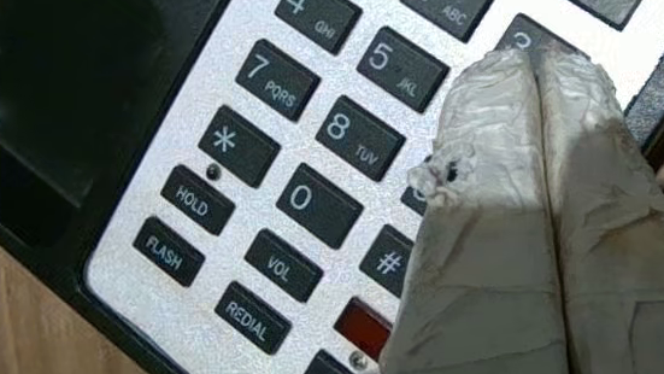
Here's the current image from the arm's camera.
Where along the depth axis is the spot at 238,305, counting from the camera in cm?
about 15.2cm

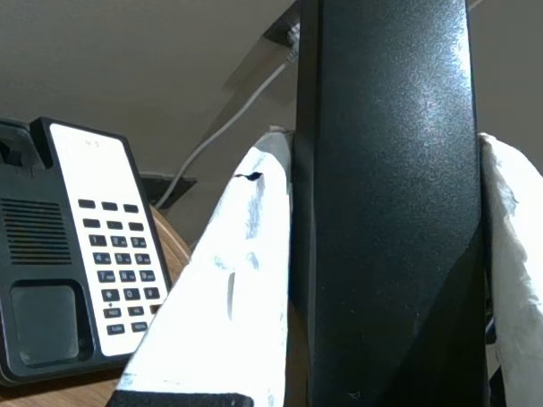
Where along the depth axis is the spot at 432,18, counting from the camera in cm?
about 10.6cm

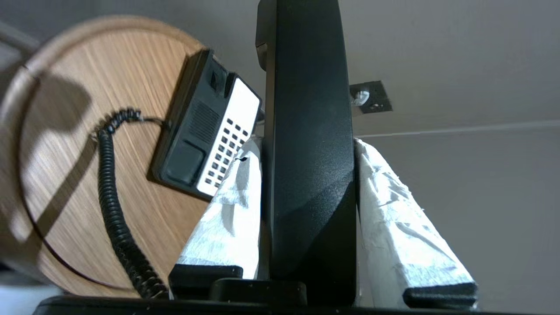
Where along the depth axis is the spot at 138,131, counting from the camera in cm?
about 38.8cm

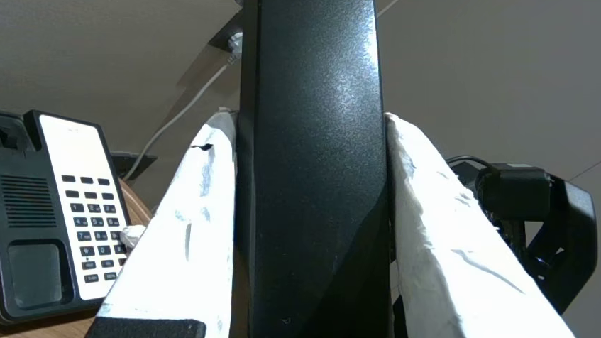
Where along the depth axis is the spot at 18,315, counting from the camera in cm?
about 36.1cm

